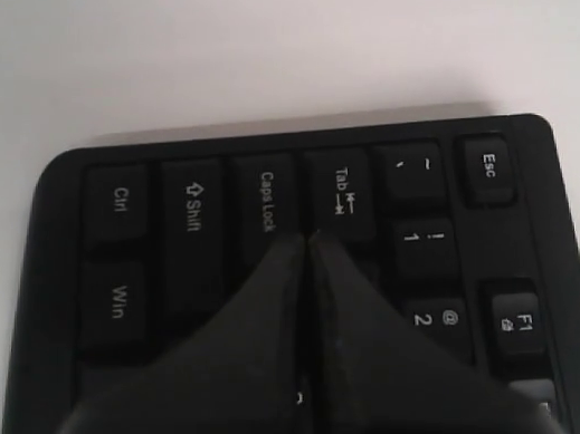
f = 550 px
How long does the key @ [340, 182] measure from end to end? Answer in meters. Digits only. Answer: 0.023
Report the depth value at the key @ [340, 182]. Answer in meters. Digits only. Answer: 0.138
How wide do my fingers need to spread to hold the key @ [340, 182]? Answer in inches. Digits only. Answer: 0.6
